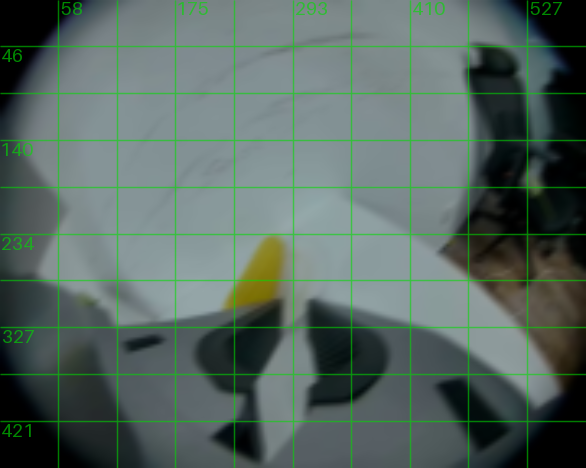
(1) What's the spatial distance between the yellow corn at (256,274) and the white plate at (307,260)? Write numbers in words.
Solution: eighty-six millimetres
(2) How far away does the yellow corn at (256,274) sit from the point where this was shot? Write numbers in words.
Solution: one hundred eighty-two millimetres
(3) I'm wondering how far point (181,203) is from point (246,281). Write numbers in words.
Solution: two hundred five millimetres
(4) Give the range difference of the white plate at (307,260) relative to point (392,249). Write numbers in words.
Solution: sixty-five millimetres
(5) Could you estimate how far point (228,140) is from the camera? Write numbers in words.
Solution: one hundred ninety-seven millimetres
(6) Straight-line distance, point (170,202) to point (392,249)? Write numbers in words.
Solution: three hundred eighty-seven millimetres
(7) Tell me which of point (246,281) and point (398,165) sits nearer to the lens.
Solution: point (246,281)
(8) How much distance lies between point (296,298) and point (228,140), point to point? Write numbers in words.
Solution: two hundred seventy-six millimetres
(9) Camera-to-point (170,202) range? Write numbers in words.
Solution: two hundred seventeen millimetres
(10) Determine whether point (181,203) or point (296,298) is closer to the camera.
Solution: point (296,298)
